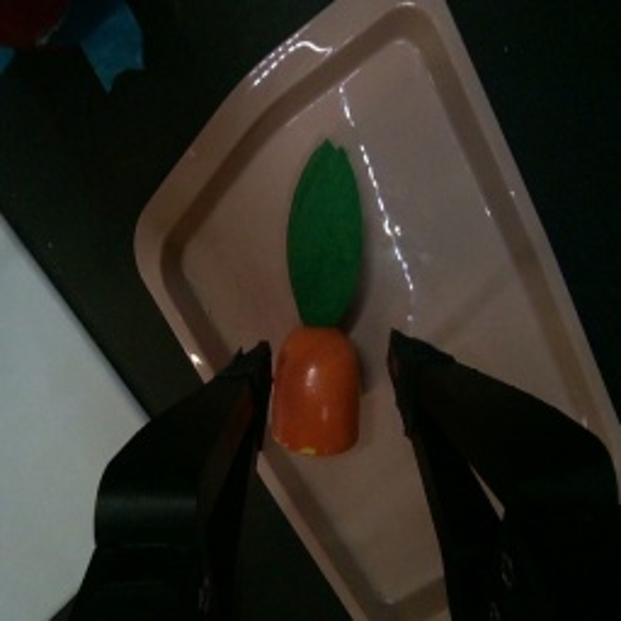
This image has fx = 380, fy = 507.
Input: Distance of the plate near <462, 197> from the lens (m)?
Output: Roughly 0.166 m from the viewpoint.
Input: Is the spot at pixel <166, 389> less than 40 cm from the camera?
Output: Yes.
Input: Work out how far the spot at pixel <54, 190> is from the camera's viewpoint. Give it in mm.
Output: Close to 169 mm.
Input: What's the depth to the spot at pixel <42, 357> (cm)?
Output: The camera is 18.2 cm from the spot at pixel <42, 357>.
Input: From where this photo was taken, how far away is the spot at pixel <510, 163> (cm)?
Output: Somewhere near 15.7 cm.
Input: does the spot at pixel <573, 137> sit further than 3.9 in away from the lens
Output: Yes.
